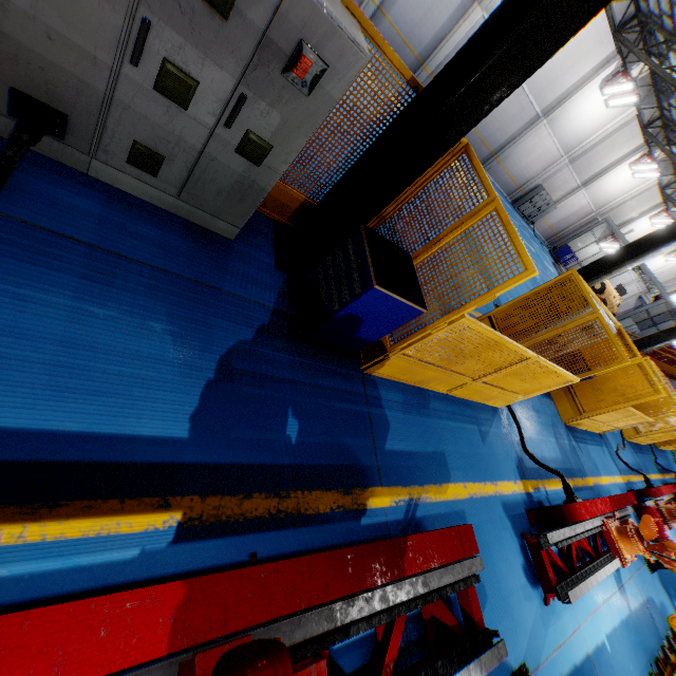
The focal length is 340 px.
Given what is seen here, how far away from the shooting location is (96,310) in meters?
2.55

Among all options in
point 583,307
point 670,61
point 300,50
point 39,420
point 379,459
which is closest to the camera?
point 39,420

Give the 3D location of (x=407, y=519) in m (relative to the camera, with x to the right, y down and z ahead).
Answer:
(0.77, 2.01, 3.75)

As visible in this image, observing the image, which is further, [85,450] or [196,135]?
[196,135]

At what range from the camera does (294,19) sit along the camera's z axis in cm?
224

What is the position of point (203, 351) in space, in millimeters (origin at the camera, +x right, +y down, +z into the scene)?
(-1191, 117, 2990)

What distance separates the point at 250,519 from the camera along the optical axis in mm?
2625

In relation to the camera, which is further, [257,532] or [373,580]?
[257,532]

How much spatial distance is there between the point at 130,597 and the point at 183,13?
130 inches

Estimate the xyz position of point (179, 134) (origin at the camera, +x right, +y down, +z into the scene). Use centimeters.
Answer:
(-131, -167, 278)

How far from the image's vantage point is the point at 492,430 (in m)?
6.18

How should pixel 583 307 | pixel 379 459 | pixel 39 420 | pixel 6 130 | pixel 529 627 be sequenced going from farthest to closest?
pixel 583 307 > pixel 529 627 > pixel 379 459 > pixel 6 130 > pixel 39 420

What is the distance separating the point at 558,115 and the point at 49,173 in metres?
26.6

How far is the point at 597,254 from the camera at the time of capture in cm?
2970

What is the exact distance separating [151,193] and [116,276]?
3.24 feet

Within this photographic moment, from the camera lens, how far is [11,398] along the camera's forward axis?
6.59 ft

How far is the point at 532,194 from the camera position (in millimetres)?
24938

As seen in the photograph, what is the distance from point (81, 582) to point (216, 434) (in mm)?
1123

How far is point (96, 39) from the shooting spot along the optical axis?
2211mm

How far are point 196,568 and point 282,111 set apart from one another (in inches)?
135

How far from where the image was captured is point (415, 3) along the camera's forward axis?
49.8 feet

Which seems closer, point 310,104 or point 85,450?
point 85,450

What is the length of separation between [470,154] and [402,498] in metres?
3.99
